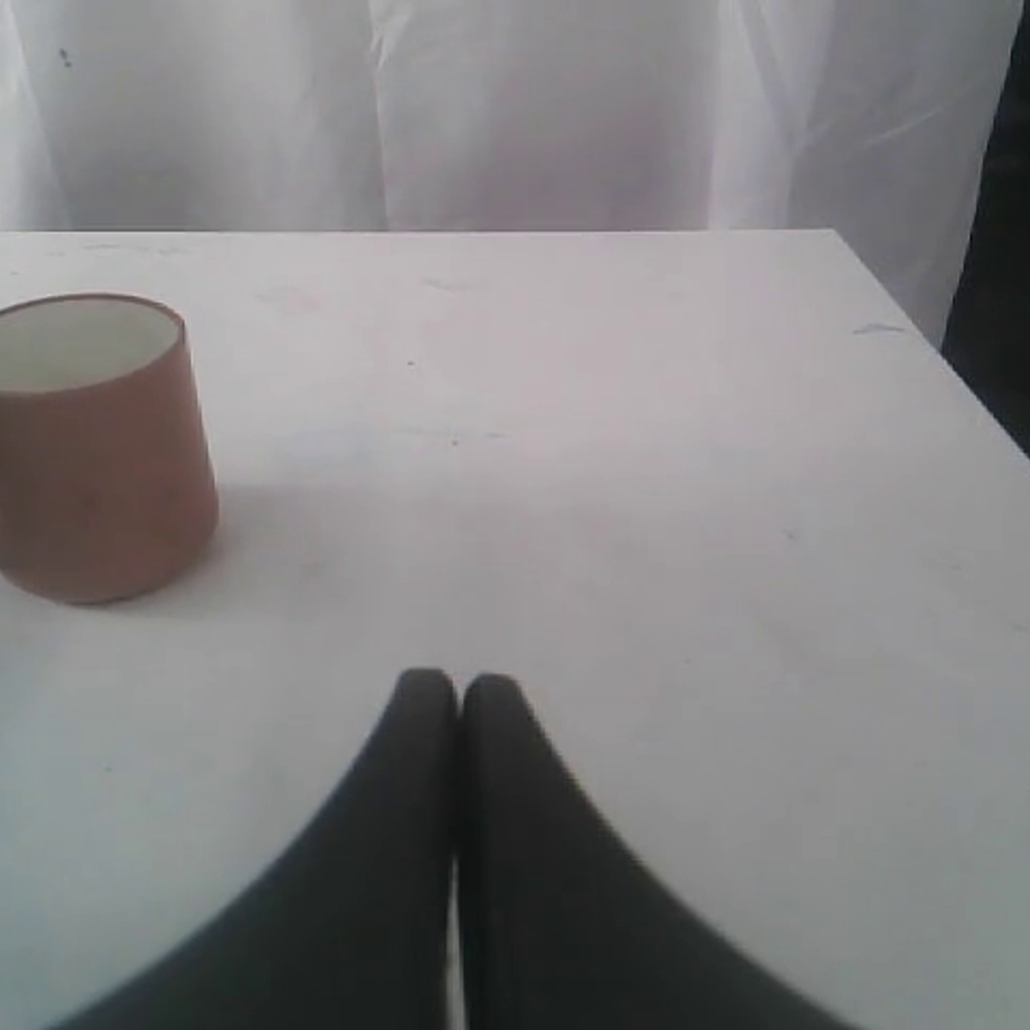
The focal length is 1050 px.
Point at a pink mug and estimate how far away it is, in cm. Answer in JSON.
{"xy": [74, 447], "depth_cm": 35.2}
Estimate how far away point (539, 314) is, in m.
0.608
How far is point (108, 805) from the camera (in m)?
0.315
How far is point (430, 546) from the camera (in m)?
0.421
